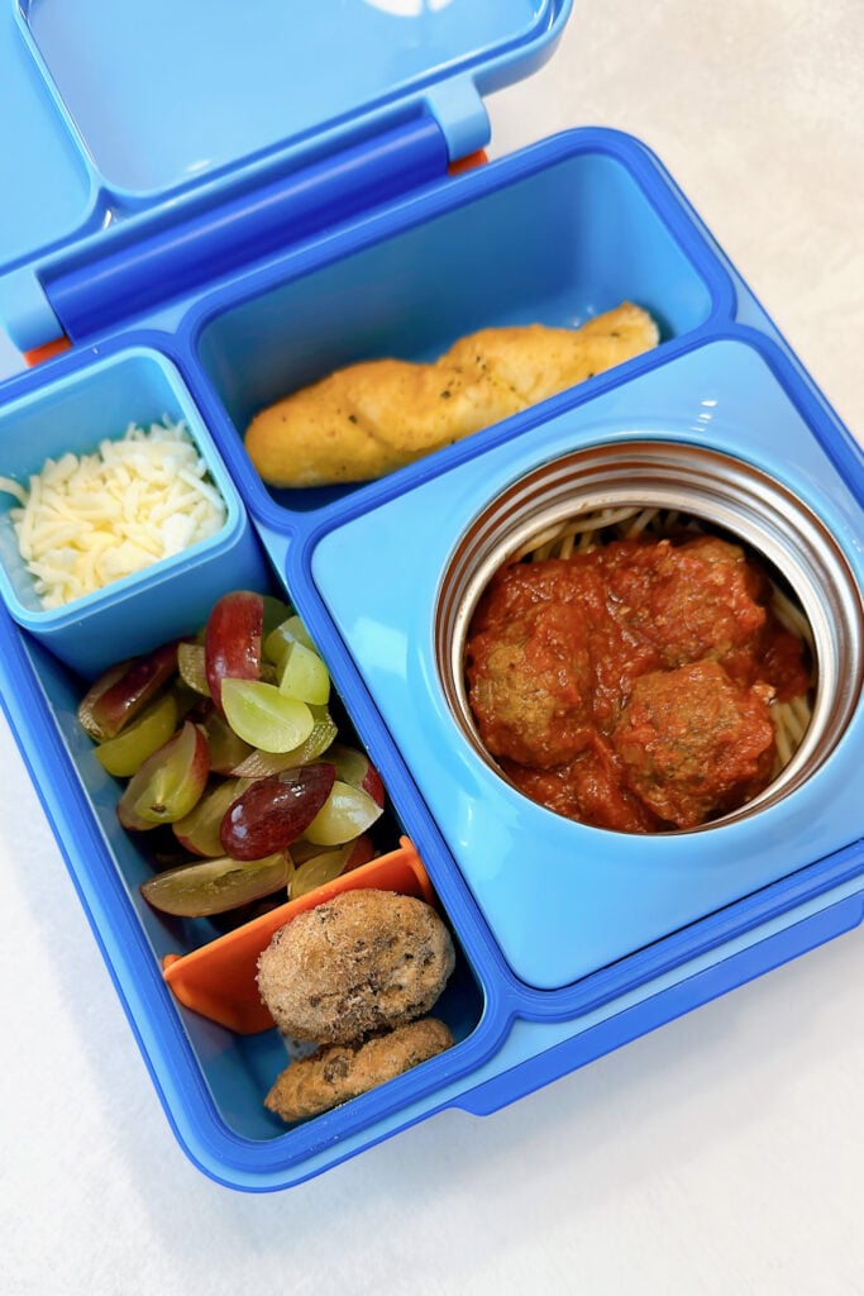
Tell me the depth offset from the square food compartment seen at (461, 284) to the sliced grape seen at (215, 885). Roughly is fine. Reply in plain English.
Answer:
Depth difference is -64 mm.
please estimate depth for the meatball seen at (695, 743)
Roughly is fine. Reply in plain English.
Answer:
382 mm or so.
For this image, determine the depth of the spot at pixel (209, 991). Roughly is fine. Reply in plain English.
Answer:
It's about 397 mm away.
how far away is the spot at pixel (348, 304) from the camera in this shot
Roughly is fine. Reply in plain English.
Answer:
448 mm or so.
